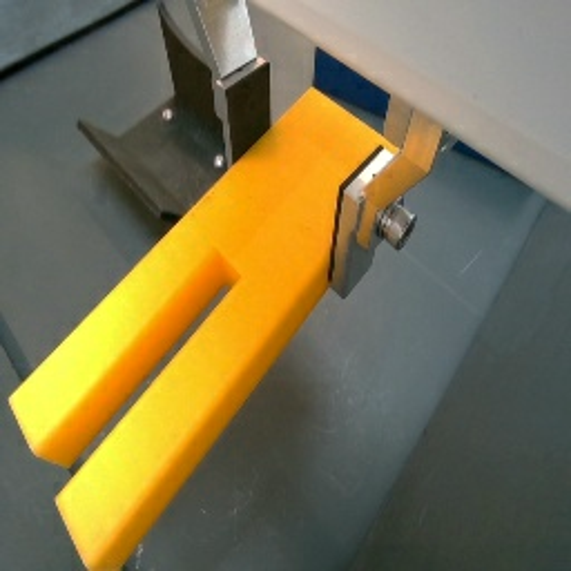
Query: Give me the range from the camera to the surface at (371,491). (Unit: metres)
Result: 0.207 metres.
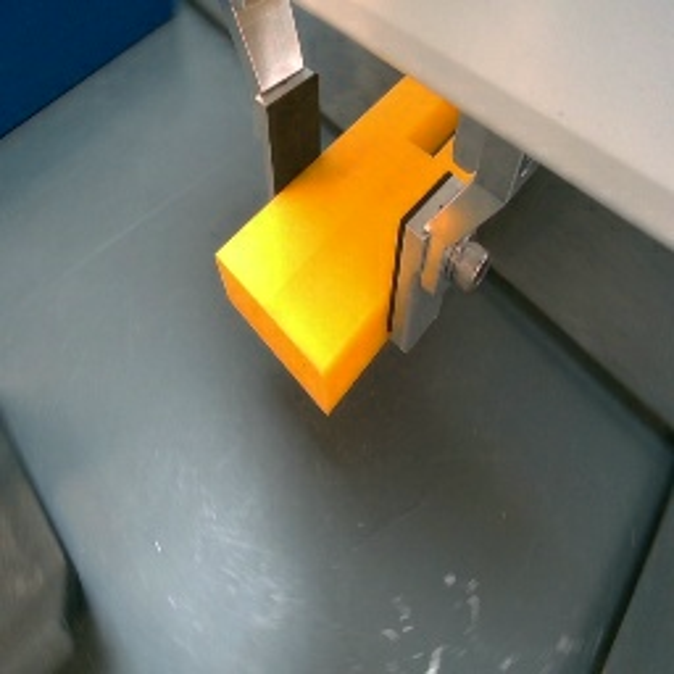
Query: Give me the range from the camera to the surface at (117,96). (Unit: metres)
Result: 0.267 metres.
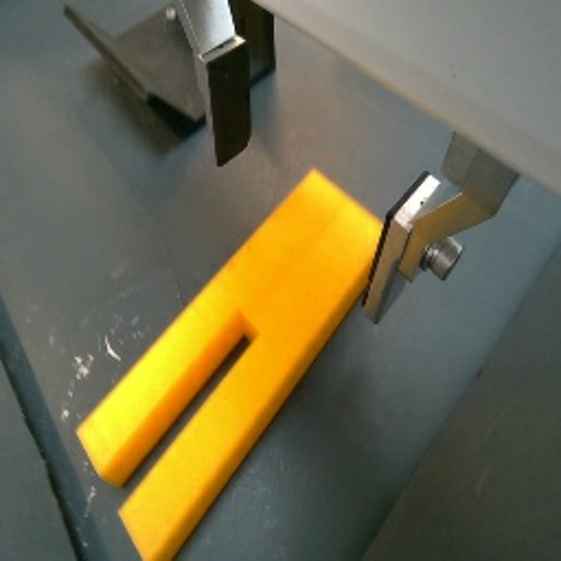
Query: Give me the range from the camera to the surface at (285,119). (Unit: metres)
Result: 0.244 metres.
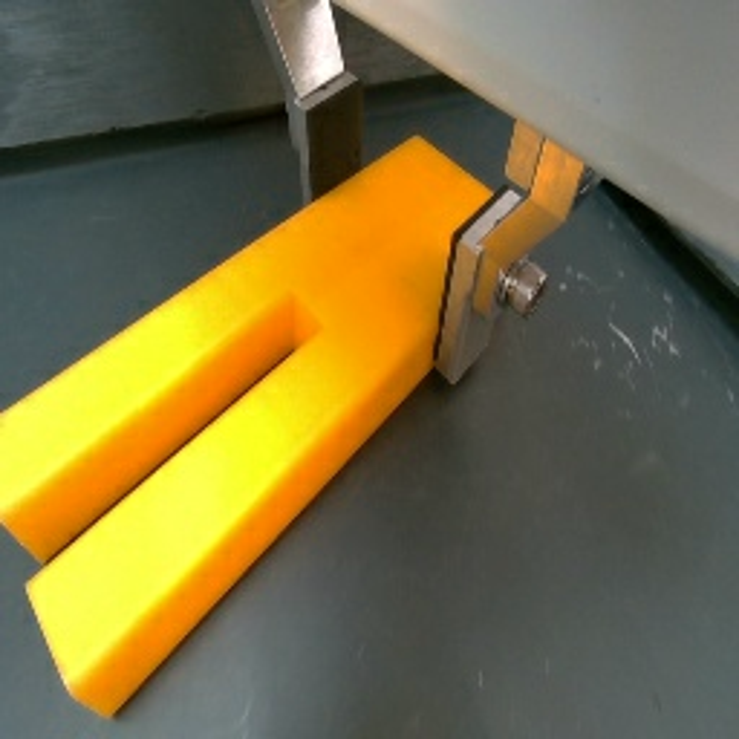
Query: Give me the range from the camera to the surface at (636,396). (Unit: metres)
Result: 0.144 metres.
